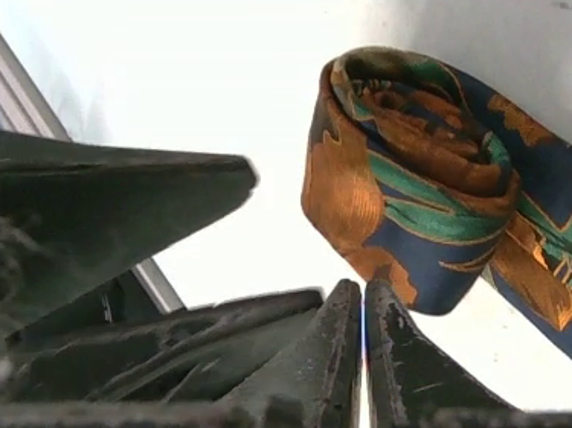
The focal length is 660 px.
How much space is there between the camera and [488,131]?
0.172 metres

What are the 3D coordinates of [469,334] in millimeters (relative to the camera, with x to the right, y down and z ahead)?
(62, 41, 216)

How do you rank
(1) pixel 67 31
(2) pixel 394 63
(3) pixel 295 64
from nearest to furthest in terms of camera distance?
(2) pixel 394 63 → (3) pixel 295 64 → (1) pixel 67 31

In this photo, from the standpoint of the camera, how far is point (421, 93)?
0.181 meters

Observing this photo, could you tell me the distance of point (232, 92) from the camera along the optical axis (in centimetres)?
27.7

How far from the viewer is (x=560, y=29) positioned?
0.160m

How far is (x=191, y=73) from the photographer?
29.7 cm

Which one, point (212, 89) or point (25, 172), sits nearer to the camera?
point (25, 172)

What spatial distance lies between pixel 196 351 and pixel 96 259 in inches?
1.66

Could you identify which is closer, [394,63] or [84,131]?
[394,63]

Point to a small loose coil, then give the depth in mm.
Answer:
[414,172], 158 mm

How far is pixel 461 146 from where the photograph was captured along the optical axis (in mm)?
166

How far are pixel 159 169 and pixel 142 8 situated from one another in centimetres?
18.7

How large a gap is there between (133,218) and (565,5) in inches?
4.61

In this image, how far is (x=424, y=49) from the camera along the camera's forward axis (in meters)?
0.195

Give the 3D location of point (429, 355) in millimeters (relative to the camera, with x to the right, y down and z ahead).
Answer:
(21, 21, 95)

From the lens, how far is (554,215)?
164mm

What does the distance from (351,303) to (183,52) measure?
204 mm
